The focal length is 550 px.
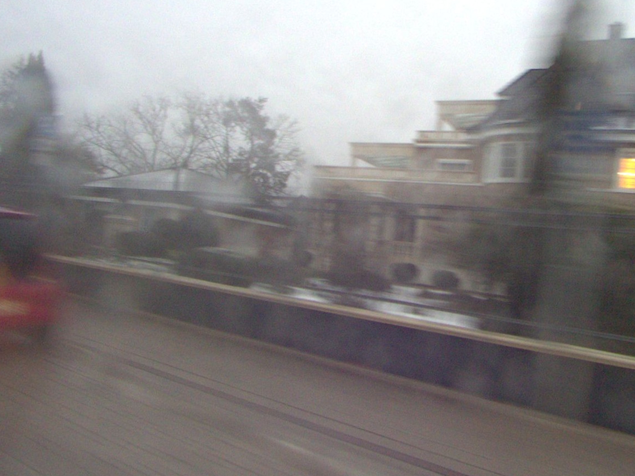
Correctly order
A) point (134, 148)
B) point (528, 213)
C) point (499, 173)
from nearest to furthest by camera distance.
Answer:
point (528, 213) < point (499, 173) < point (134, 148)

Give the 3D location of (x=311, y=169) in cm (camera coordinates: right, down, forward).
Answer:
(-25, -380, 3203)

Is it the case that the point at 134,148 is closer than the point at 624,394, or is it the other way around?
the point at 624,394

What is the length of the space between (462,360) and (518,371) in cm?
64

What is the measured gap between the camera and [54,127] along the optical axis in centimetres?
1104

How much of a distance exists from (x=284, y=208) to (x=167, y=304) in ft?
8.86

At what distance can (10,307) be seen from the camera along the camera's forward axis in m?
5.56

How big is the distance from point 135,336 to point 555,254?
5.28 meters

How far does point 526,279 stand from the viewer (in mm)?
6607

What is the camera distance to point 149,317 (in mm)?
8652

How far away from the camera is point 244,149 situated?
222 feet

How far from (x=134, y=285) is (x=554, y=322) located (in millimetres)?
6755

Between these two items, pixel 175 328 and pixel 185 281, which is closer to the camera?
pixel 175 328

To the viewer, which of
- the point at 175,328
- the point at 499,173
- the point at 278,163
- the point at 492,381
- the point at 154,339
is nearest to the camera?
the point at 492,381

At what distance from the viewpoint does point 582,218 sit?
503 centimetres

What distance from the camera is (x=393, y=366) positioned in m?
6.40

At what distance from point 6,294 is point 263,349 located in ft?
9.85

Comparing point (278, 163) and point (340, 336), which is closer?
point (340, 336)

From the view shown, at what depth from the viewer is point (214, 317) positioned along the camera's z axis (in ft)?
27.5

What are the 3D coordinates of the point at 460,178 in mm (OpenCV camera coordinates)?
(7352, -2931, 27558)

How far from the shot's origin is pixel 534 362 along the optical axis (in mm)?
5450

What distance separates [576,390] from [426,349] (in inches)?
66.1

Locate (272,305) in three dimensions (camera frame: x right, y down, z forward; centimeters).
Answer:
(-62, 92, 772)
